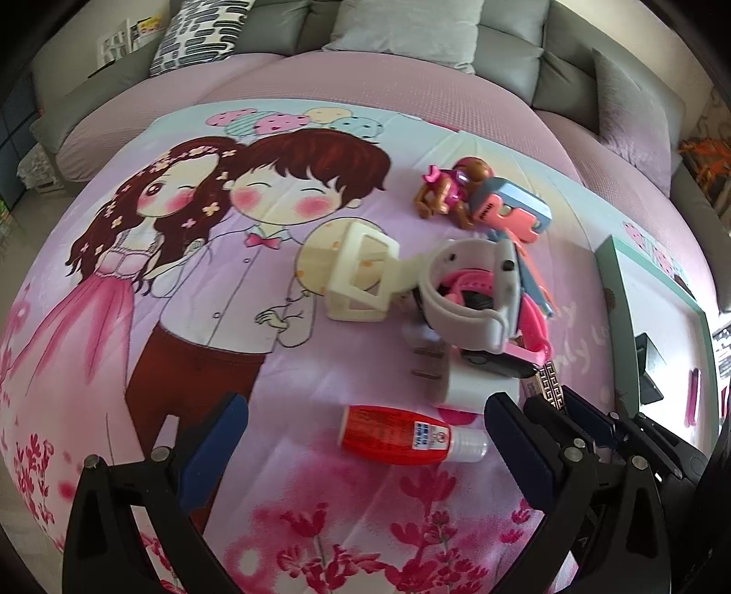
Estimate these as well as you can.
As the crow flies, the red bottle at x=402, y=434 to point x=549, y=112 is 1021 millimetres.
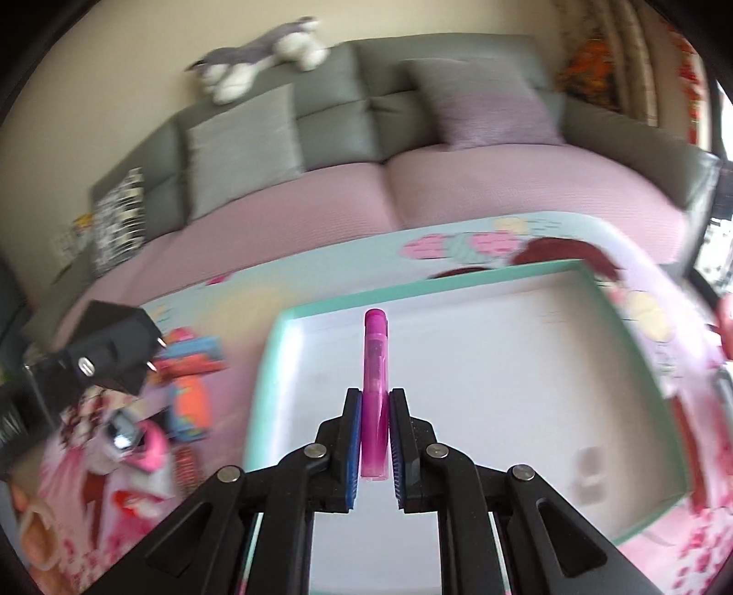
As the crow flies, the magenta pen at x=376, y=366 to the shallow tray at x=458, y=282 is 147 millimetres.
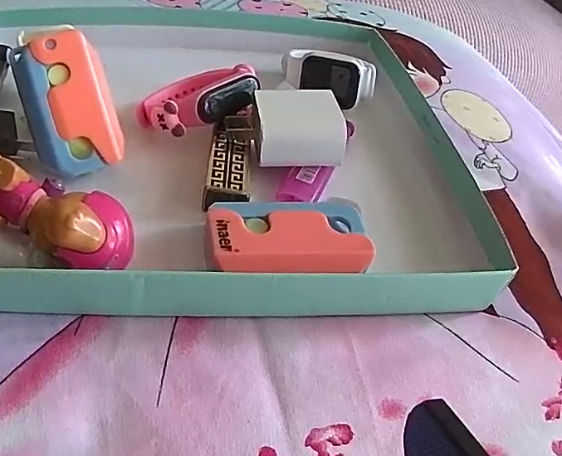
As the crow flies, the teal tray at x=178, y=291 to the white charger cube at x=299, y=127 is 103 millimetres.
